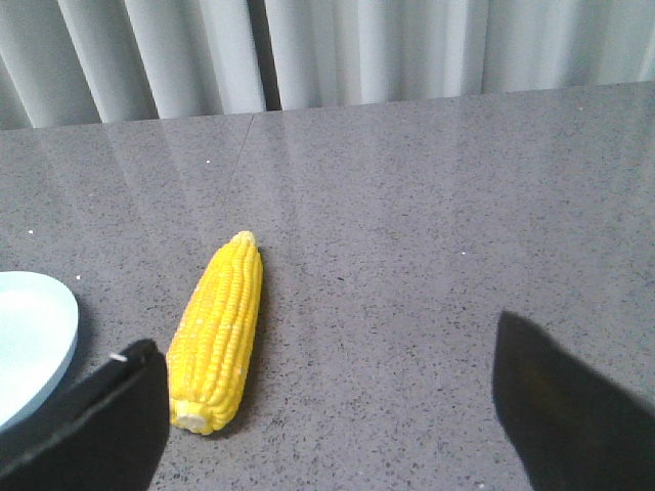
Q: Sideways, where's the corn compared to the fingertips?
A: left by 7.1 cm
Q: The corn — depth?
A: 31.7 cm
